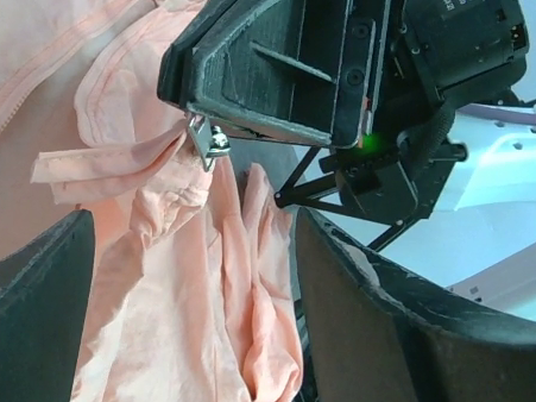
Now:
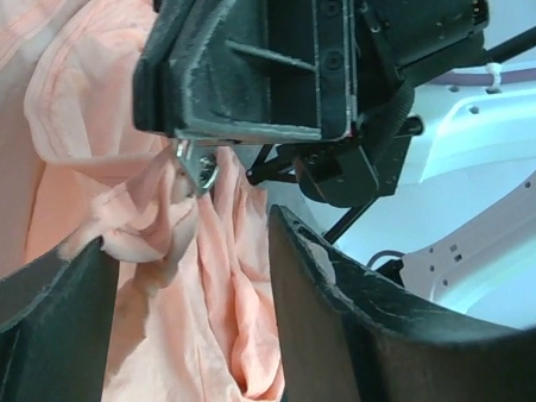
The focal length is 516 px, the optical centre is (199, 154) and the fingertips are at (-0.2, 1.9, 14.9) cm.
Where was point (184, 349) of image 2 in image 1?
[202, 346]
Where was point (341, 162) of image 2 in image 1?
[380, 176]
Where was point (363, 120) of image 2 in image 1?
[405, 138]
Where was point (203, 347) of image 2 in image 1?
[220, 349]
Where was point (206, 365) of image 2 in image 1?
[220, 365]
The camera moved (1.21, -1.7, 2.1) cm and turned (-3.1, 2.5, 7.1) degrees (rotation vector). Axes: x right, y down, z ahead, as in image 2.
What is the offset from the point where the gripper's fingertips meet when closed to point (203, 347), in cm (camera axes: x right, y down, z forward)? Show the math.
In image 1: (220, 349)
Lens distortion: small
Without the rotation = (220, 349) rotated by (3.1, -2.5, -7.1) degrees = (219, 315)
Parallax in y = 315 - 347 = -32 px
Pixels from centre = 315 - 154 = 161 px
Depth = (focal length × move down - pixels from centre × move ahead) / parallax = (516 × (-1.7) - 161 × 2.1) / (-32) = (-877.2 - 338.1) / (-32) = -1215.3 / (-32) = 38.0 cm
Right of the camera = (x - centre x) × depth / focal length = (203 - 199) × 38.0 / 516 = 0.3 cm
Down from the camera = (y - centre y) × depth / focal length = (347 - 154) × 38.0 / 516 = 14.2 cm
Offset = (right, down, depth) - fingertips = (0.3, 14.2, 38.0) - (-0.2, 1.9, 14.9) = (0.5, 12.3, 23.1) cm
Would closing now pinch that exact spot? no
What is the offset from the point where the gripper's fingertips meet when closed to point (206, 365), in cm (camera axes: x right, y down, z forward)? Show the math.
In image 1: (220, 365)
Lens distortion: small
Without the rotation = (220, 365) rotated by (3.1, -2.5, -7.1) degrees = (221, 330)
Parallax in y = 330 - 365 = -35 px
Pixels from centre = 330 - 154 = 176 px
Depth = (focal length × move down - pixels from centre × move ahead) / parallax = (516 × (-1.7) - 176 × 2.1) / (-35) = (-877.2 - 369.6) / (-35) = -1246.8 / (-35) = 35.6 cm
Right of the camera = (x - centre x) × depth / focal length = (206 - 199) × 35.6 / 516 = 0.5 cm
Down from the camera = (y - centre y) × depth / focal length = (365 - 154) × 35.6 / 516 = 14.6 cm
Offset = (right, down, depth) - fingertips = (0.5, 14.6, 35.6) - (-0.2, 1.9, 14.9) = (0.7, 12.7, 20.7) cm
Would closing now pinch that exact spot? no
